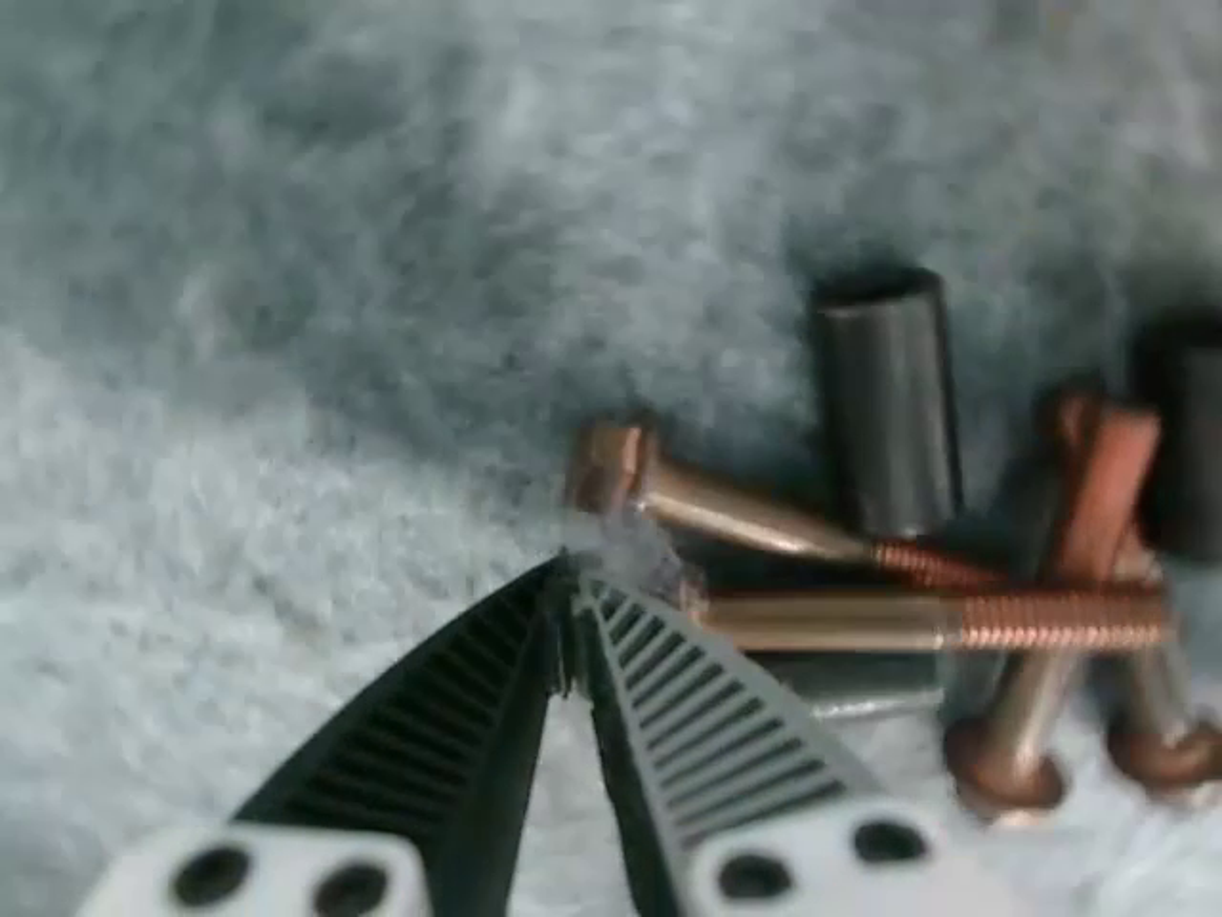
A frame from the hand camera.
narrower than 3.9 cm, the sleeve? Format: JSON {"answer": true}
please estimate depth for the sleeve
Give it in cm. Format: JSON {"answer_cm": 11.8}
longest dimension the sleeve
Give it in cm. Format: JSON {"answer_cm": 3.9}
